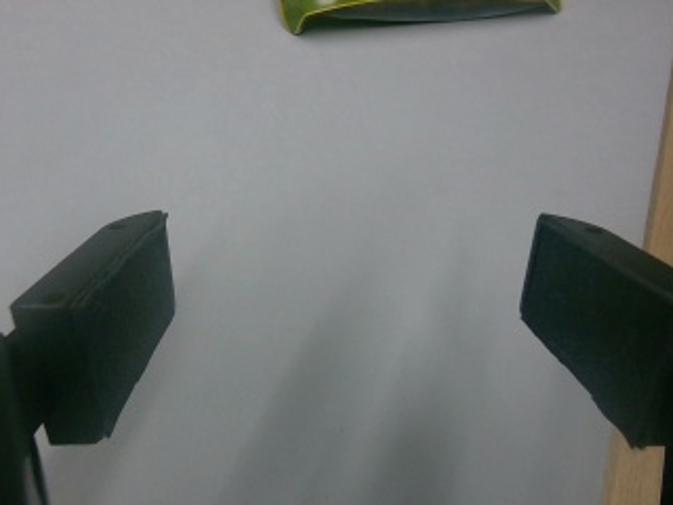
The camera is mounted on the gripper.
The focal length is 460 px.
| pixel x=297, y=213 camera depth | 16.7 cm. |
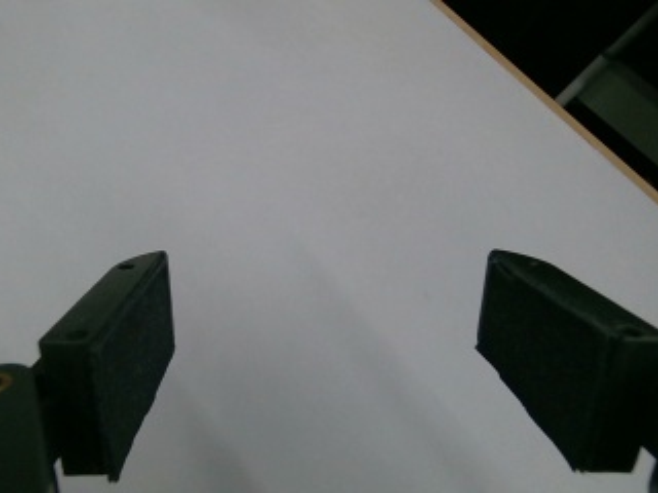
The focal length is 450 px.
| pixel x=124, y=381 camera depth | 7.1 cm. |
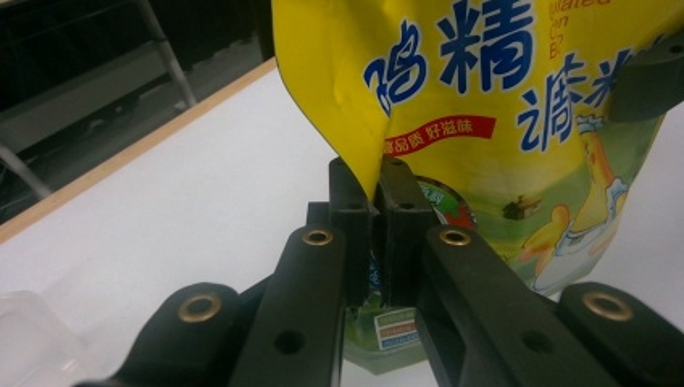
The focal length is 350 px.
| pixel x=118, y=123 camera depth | 188.6 cm. |
